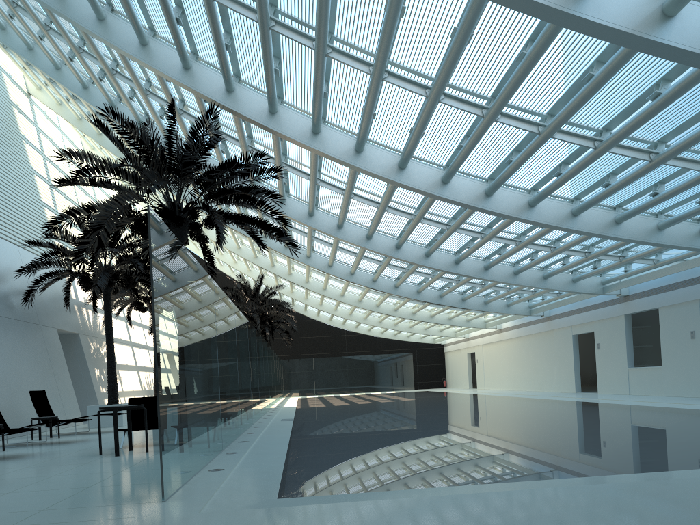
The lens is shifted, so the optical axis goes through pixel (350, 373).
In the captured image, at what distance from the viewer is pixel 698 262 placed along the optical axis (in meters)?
14.5

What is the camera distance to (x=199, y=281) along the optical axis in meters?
7.84

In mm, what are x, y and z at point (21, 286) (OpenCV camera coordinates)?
(-9831, -2593, 17837)

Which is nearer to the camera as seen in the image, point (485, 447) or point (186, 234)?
point (485, 447)

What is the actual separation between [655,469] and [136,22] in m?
11.6

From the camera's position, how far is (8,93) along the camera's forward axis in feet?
70.0

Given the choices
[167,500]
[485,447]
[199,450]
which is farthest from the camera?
[485,447]

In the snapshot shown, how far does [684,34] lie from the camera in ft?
21.0

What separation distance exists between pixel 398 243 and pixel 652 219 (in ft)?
23.8

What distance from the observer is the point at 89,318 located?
23235mm

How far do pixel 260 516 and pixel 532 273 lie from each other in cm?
1627

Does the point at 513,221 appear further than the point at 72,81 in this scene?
No

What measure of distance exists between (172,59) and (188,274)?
734 cm

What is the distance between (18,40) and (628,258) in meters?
18.6

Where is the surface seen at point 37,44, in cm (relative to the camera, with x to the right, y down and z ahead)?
(-862, -908, 1643)

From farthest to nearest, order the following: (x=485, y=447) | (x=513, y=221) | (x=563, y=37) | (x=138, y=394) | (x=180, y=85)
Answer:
(x=563, y=37)
(x=138, y=394)
(x=513, y=221)
(x=180, y=85)
(x=485, y=447)

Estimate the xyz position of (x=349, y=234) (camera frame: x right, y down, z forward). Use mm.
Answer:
(-11, -4275, 18384)

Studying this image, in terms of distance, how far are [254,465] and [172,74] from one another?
881 cm

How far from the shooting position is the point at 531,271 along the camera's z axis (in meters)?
18.8

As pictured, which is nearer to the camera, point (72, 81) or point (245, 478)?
point (245, 478)

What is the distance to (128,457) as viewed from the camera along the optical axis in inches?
355

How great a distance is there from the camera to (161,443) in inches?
209

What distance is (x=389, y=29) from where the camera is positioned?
26.3 feet
